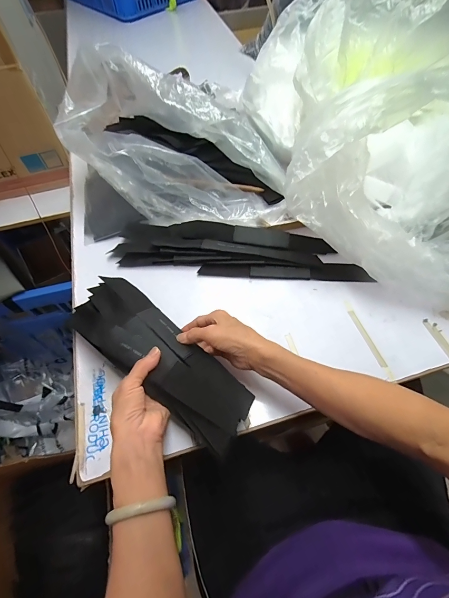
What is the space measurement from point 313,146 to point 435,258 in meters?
0.246

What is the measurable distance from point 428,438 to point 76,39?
1575 mm

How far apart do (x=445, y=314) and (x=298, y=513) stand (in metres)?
0.380

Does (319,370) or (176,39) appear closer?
(319,370)

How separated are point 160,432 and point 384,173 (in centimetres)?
60.0

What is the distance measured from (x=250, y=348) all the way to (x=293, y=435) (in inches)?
6.74

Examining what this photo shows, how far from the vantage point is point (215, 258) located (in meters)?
0.545

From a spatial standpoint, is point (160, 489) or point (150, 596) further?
point (160, 489)

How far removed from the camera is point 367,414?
322mm

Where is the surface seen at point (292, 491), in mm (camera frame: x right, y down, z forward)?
(94, 265, 412)

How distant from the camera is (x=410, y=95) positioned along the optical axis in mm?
395

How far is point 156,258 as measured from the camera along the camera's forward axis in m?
0.559

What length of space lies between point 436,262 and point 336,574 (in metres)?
0.417

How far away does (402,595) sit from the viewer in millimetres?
205

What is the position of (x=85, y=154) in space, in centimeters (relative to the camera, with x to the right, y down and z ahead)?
(-24.7, -25.7, 53.0)

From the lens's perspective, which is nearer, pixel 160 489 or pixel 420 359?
pixel 160 489

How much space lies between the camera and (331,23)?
466 millimetres

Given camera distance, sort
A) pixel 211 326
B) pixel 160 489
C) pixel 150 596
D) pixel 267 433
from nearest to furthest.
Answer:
pixel 150 596 → pixel 160 489 → pixel 211 326 → pixel 267 433

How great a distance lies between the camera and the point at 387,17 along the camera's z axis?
0.384 m

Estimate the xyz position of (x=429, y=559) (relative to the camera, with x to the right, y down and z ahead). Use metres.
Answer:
(0.228, 0.290, 0.332)

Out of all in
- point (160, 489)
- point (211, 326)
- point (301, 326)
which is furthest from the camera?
point (301, 326)

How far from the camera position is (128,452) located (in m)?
0.310

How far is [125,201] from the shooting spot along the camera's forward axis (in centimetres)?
56.7
